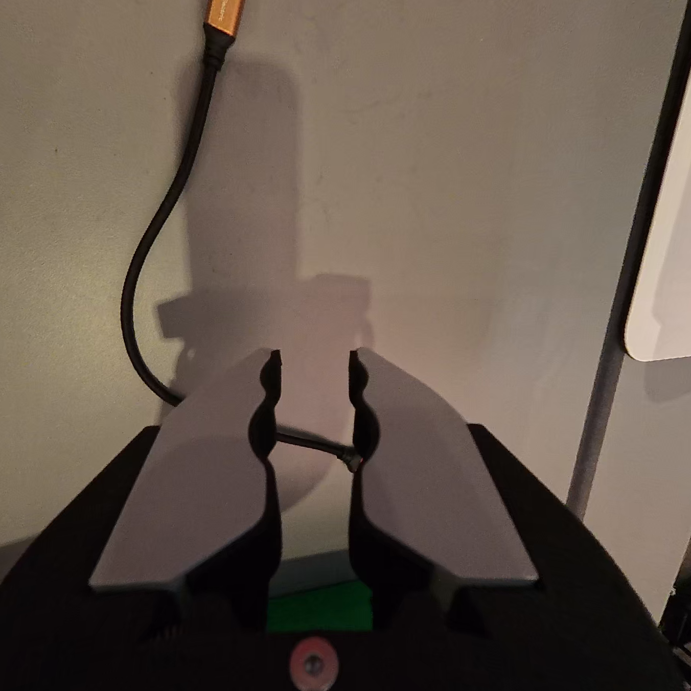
depth check: the surface at (660, 444) vs the surface at (105, 49), which is farther
I think the surface at (660, 444).

Is the surface at (542, 111) more remote from the camera than the surface at (277, 163)? Write 1 for yes and 0 for no.
1

Is the surface at (644, 246) further back in the scene than the surface at (266, 231)? Write 1 for yes and 0 for no.
1

Check: the surface at (241, 281) nearer than 0.4 metres to camera? Write 1 for yes and 0 for no.
1

Compute the norm of the vector from the surface at (660, 444) to the surface at (542, 111). (in m)
About 0.283 metres apart.

Could you work out the distance between the surface at (644, 246) and the surface at (277, 163) (m)?
Approximately 0.245 metres.

Roughly how far is the surface at (105, 49) from the surface at (241, 281) in the actual scene (m)?
Approximately 0.096 metres.

